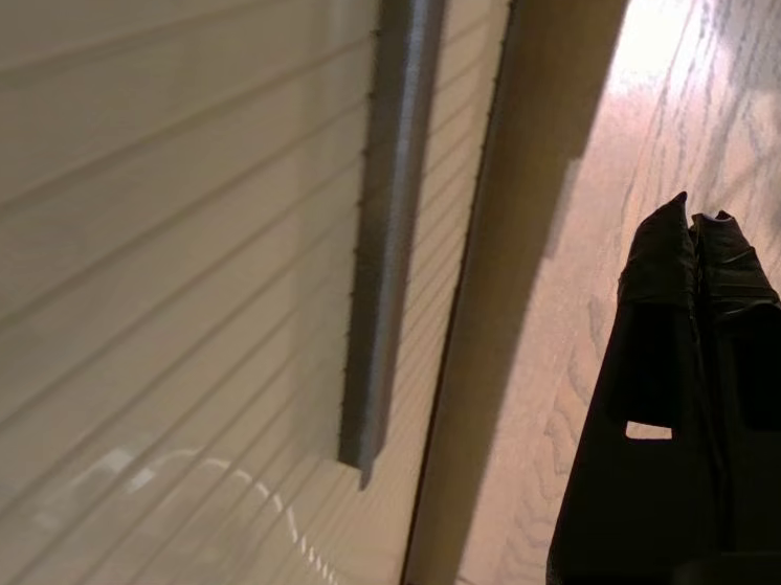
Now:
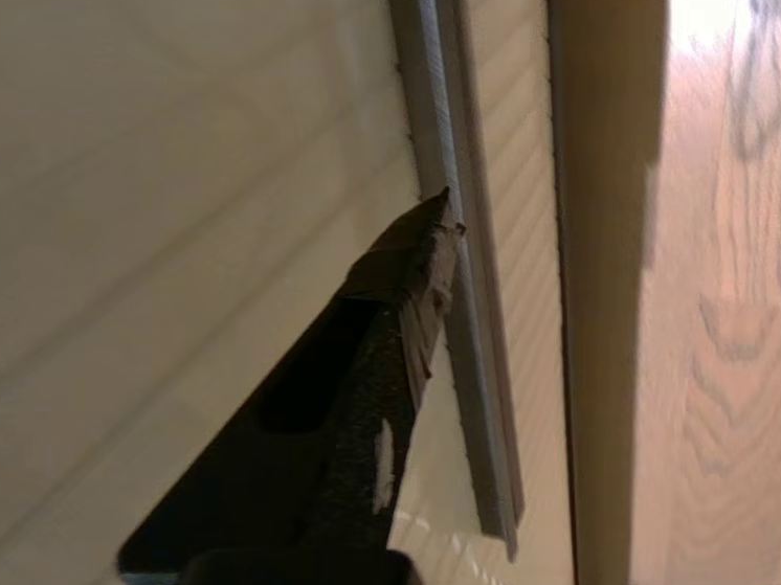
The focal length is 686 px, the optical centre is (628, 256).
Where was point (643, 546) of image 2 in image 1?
[480, 540]
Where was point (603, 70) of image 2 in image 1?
[549, 56]
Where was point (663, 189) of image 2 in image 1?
[580, 184]
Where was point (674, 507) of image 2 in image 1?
[520, 503]
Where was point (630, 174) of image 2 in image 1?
[552, 161]
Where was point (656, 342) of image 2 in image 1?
[540, 333]
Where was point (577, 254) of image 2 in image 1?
[482, 229]
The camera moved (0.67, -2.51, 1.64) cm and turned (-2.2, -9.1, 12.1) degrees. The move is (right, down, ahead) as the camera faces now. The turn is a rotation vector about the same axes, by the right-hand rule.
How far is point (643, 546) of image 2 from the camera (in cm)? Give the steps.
Match in image 1: (480, 540)
Lens distortion: small
With the camera's turn undone = (480, 540) rotated by (2.2, 9.1, -12.1) degrees = (650, 519)
Disparity in y = 519 − 546 = -27 px
Pixels from centre = 519 − 256 = 263 px
Depth = (focal length × move down − pixels from centre × move ahead) ÷ disparity = (686 × (-2.51) − 263 × 1.64) ÷ (-27) = (-1721.86 − 431.32) ÷ (-27) = -2153.18 ÷ (-27) = 79.7 cm
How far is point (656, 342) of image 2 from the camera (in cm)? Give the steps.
Match in image 1: (540, 333)
Lens distortion: small
With the camera's turn undone = (540, 333) rotated by (2.2, 9.1, -12.1) degrees = (664, 311)
Disparity in y = 311 − 342 = -31 px
Pixels from centre = 311 − 256 = 55 px
Depth = (focal length × move down − pixels from centre × move ahead) ÷ disparity = (686 × (-2.51) − 55 × 1.64) ÷ (-31) = (-1721.86 − 90.2) ÷ (-31) = -1812.06 ÷ (-31) = 58.5 cm
